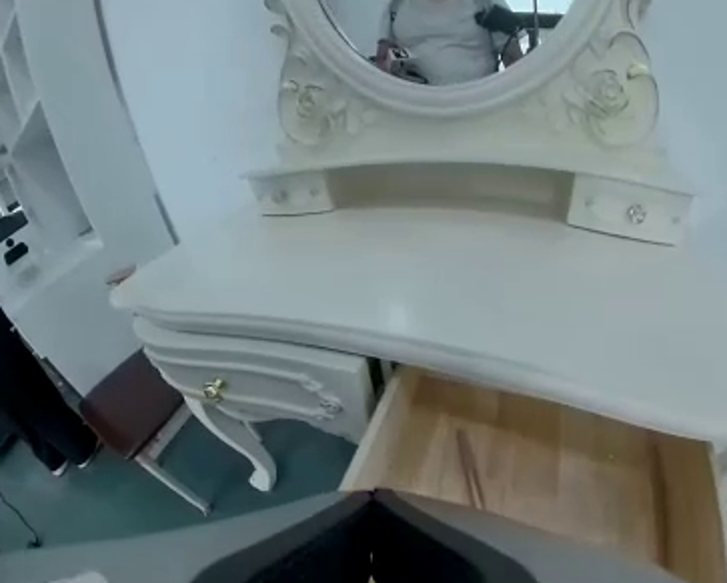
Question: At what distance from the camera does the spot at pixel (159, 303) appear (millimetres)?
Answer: 367 millimeters

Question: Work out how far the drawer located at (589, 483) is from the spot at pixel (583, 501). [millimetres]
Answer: 21 millimeters

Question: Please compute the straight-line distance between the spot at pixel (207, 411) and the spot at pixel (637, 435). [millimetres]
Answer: 731 millimeters

